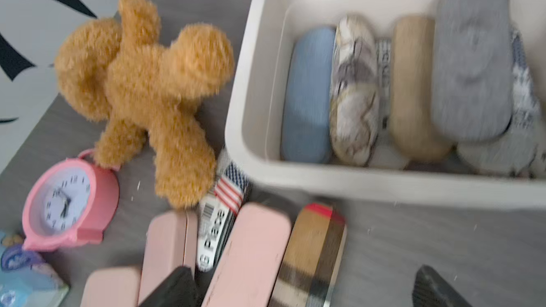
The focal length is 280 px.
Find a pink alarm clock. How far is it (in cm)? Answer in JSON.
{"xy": [73, 196], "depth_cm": 37.0}
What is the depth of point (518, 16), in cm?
30.1
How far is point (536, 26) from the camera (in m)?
0.302
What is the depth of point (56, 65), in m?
0.360
